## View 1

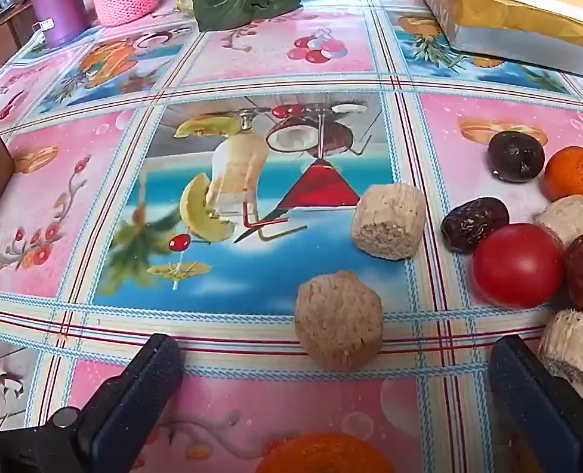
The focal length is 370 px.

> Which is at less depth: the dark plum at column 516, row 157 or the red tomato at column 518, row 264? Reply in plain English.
Looks like the red tomato.
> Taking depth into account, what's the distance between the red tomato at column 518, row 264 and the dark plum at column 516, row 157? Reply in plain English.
I'd say 6.3cm.
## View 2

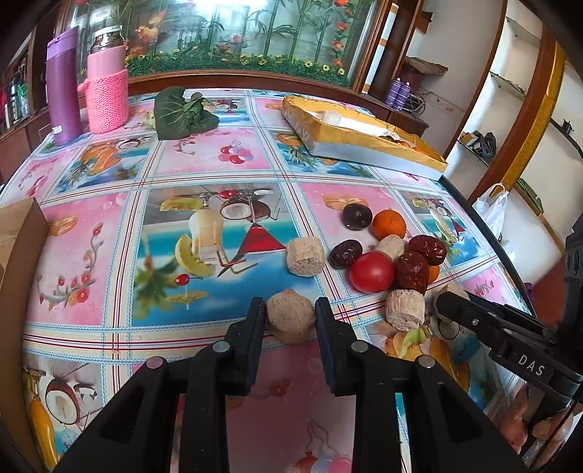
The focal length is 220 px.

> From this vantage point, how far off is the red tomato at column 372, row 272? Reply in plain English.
About 14.0cm from the camera.
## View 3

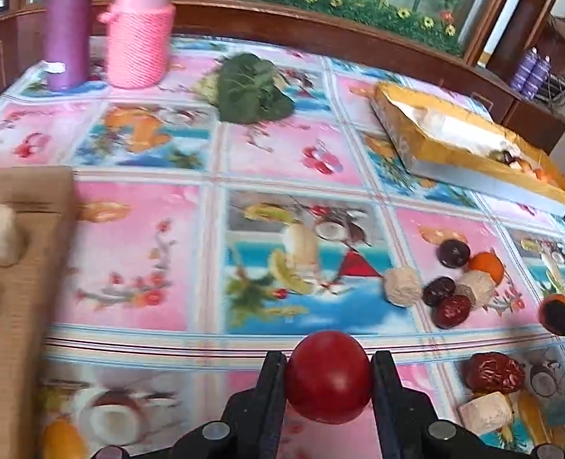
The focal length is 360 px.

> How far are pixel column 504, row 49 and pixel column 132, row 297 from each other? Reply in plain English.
About 178.5cm, straight-line.
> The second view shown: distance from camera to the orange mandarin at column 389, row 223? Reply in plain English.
Around 17.9cm.
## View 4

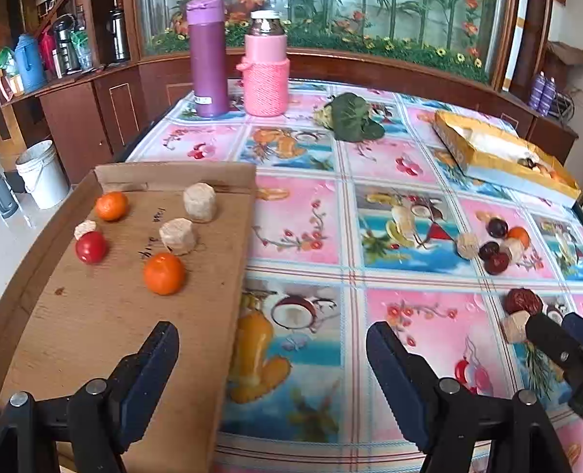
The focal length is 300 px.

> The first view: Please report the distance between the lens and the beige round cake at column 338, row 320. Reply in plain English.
10.3cm.
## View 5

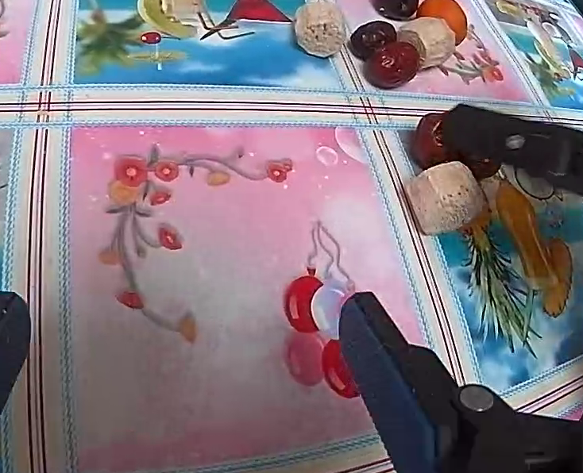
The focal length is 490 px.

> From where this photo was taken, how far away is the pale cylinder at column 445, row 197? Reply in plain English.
The camera is 18.5cm from the pale cylinder at column 445, row 197.
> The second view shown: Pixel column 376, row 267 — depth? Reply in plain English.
14.0cm.
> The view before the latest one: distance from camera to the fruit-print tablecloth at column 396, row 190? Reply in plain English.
Depth: 34.2cm.
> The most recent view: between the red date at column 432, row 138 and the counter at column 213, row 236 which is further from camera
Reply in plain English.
The more distant is the red date.
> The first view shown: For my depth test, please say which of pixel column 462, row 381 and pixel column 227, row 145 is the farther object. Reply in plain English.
Pixel column 227, row 145 sits farther back.
